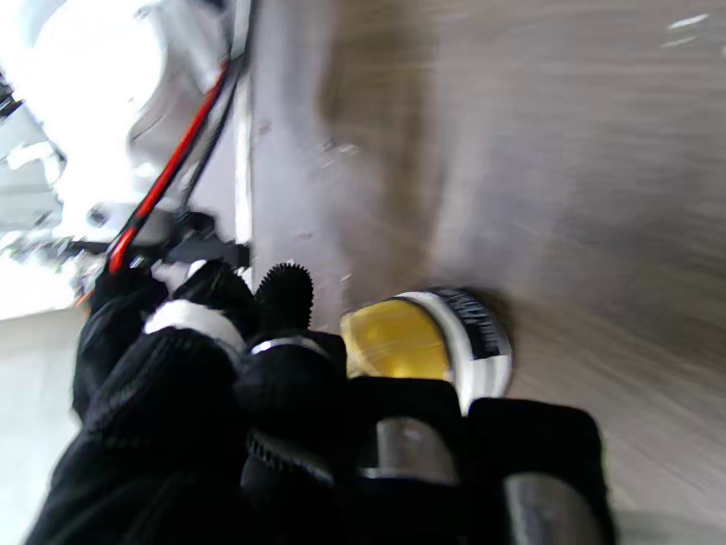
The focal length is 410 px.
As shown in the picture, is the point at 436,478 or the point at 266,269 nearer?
the point at 436,478

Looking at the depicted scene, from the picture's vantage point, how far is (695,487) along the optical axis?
131 mm

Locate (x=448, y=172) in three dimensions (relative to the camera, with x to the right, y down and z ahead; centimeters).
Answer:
(3.6, -4.3, 19.1)

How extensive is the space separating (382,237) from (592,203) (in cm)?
11.0

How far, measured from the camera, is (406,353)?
15.7cm

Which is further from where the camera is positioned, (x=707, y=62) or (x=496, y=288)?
(x=496, y=288)

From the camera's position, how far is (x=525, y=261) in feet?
0.545

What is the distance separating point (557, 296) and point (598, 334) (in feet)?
0.059

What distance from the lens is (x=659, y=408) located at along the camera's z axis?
137 millimetres

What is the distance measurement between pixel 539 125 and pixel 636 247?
0.169 ft

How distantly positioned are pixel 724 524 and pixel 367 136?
205mm

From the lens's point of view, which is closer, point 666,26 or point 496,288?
point 666,26

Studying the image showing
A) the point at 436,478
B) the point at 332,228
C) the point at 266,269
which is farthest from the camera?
the point at 266,269

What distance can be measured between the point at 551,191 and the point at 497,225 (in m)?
0.025

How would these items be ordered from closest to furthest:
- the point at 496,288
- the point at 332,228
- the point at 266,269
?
the point at 496,288 < the point at 332,228 < the point at 266,269

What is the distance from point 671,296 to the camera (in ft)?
0.428

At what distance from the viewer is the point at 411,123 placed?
0.666 feet

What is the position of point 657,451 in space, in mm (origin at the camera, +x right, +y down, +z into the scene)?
(91, 56, 139)

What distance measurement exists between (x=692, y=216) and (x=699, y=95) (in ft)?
0.101

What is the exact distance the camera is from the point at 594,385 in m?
0.152

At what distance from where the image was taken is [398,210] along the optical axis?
221mm

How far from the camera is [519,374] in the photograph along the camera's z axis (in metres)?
0.175

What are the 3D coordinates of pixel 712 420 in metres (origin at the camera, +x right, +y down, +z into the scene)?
(0.097, 0.042, 0.126)
